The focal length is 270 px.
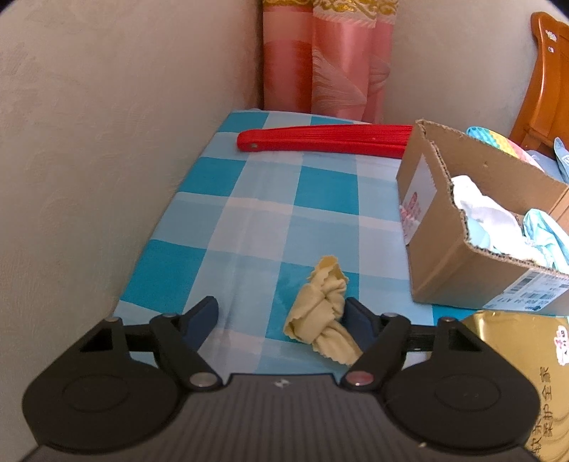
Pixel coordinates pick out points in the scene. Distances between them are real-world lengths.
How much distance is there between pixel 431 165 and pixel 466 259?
0.252 feet

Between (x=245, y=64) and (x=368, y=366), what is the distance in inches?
16.97

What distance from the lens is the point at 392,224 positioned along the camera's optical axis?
0.211 meters

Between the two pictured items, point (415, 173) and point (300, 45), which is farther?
point (300, 45)

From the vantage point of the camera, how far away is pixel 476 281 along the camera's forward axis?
4.93 inches

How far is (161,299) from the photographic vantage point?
0.166 meters

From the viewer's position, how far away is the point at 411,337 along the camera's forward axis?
0.082 m

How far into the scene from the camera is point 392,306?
164mm

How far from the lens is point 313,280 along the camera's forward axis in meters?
0.143

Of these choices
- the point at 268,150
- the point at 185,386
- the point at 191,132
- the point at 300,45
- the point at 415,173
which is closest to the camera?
the point at 185,386

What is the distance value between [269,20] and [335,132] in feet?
0.864

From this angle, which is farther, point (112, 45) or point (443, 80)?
point (443, 80)

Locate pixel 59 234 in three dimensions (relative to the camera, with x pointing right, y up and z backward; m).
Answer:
(-0.119, 0.003, -0.105)

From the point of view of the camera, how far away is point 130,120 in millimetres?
148

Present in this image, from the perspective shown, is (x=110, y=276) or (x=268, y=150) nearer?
(x=110, y=276)

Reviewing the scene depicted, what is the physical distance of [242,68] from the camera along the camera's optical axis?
343mm

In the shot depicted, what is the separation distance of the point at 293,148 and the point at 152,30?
185 mm

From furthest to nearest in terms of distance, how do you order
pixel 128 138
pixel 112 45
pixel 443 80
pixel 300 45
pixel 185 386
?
pixel 443 80 > pixel 300 45 > pixel 128 138 > pixel 112 45 > pixel 185 386

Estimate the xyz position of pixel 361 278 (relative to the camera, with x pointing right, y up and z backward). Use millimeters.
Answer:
(56, -27, -179)

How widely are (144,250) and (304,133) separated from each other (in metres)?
0.202

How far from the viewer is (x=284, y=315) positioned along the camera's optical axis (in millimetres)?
161

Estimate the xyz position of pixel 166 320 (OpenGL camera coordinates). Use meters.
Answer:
(-0.043, -0.031, -0.090)

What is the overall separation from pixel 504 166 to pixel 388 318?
0.223 m
